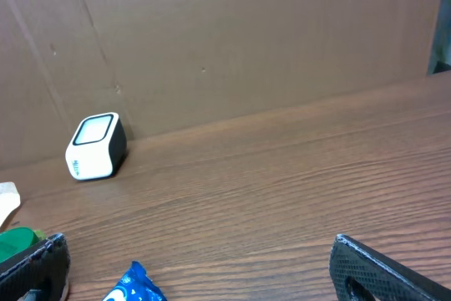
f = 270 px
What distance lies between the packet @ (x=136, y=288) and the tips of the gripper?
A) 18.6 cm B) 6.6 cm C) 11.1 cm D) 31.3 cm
A) 18.6 cm

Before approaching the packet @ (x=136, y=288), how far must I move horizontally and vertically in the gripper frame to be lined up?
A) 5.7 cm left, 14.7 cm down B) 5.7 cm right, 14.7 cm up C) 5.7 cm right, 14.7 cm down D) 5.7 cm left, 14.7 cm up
A) 5.7 cm left, 14.7 cm down

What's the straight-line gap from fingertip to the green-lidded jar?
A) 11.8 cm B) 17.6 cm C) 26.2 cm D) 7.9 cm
C) 26.2 cm

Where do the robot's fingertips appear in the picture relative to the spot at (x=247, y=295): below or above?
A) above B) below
A) above

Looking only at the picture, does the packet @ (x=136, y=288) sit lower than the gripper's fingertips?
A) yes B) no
A) yes

